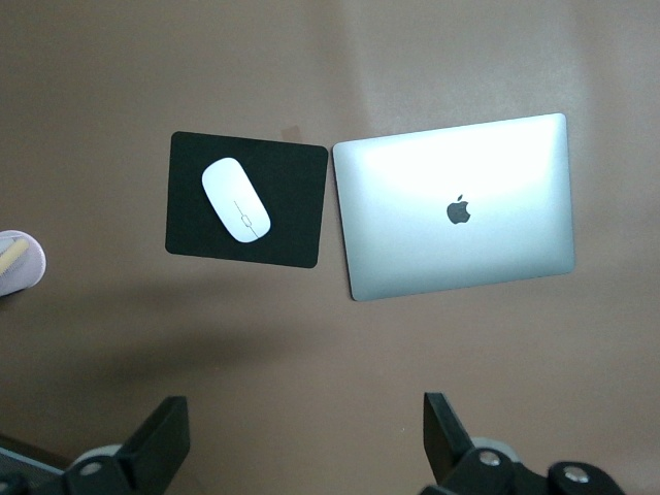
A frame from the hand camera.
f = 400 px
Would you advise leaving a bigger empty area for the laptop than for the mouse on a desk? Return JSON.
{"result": "yes"}
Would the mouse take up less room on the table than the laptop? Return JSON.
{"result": "yes"}
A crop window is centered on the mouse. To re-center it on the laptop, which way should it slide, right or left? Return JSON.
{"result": "right"}
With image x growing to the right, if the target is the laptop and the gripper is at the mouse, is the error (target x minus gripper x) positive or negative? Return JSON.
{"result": "positive"}
